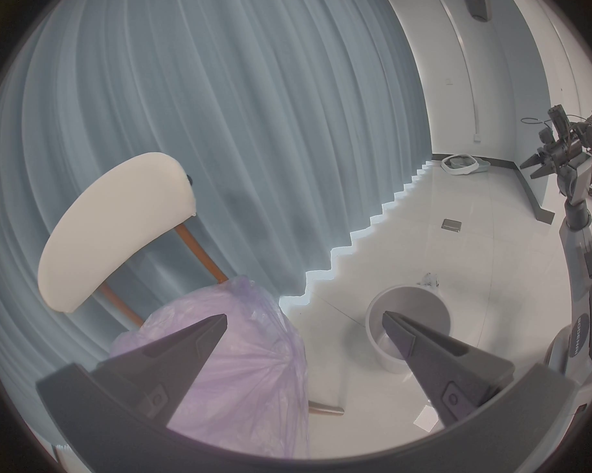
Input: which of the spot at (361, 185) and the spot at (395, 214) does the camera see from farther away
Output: spot at (395, 214)
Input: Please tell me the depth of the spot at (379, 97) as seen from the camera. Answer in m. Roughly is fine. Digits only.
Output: 0.77
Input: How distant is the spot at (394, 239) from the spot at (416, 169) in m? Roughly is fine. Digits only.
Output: 0.97
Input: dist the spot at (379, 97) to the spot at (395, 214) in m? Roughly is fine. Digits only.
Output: 0.82
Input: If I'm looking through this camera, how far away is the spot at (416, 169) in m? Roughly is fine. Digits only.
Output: 1.33
